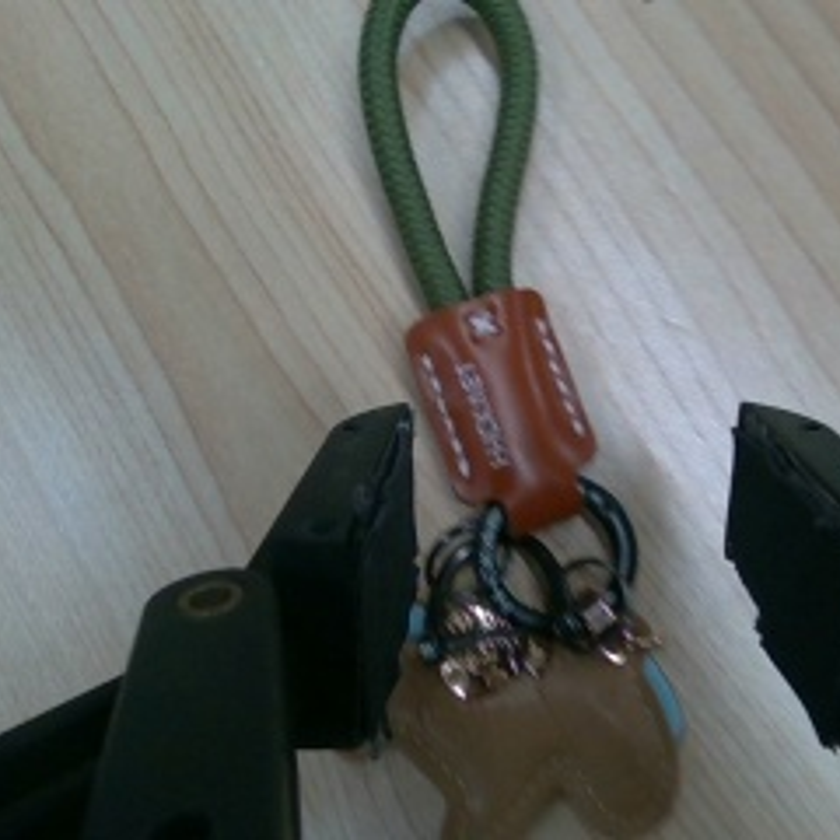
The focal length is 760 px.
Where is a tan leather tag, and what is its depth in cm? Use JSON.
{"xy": [540, 750], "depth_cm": 12.5}
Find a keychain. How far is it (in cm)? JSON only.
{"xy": [502, 526], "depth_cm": 12.6}
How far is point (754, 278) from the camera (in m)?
0.14
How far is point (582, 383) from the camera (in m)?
0.14
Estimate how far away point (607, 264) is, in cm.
14.1
